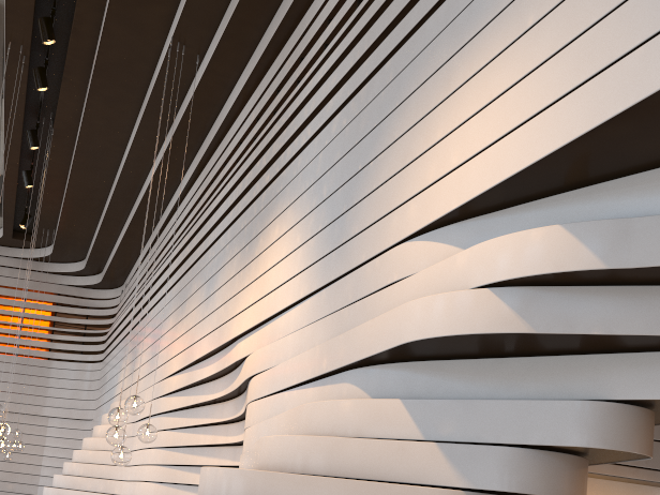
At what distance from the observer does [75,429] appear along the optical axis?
54.6 feet

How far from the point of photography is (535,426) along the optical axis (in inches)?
139

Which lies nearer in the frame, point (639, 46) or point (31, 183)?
point (639, 46)

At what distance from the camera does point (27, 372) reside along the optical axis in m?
16.9

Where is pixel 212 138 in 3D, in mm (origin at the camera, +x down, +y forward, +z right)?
(-1081, 9562, -1178)

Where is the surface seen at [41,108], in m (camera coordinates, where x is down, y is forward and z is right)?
(-1.66, 11.33, -3.47)

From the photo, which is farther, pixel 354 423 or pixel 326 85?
pixel 326 85

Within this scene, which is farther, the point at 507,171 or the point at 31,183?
the point at 31,183

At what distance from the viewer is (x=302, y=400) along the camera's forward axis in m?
5.11

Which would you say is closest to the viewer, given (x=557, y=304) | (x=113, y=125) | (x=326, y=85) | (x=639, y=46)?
(x=639, y=46)

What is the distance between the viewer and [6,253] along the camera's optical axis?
1735cm

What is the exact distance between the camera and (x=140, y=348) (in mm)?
11900

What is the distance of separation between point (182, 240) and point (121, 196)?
9.59ft

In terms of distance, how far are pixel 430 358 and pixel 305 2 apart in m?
3.74

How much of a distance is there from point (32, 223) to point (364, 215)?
12.6m

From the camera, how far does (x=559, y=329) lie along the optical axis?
3.32 metres

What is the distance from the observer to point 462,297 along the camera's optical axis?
3548 millimetres

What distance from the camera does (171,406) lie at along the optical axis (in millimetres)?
9311

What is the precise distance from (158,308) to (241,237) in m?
3.97

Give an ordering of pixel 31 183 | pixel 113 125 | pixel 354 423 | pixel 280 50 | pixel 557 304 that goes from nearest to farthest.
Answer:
pixel 557 304
pixel 354 423
pixel 280 50
pixel 113 125
pixel 31 183

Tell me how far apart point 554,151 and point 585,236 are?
297 mm

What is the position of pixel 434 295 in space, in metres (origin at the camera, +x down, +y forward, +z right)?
(0.19, 3.66, 0.40)

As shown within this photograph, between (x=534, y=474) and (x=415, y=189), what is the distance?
1365 millimetres
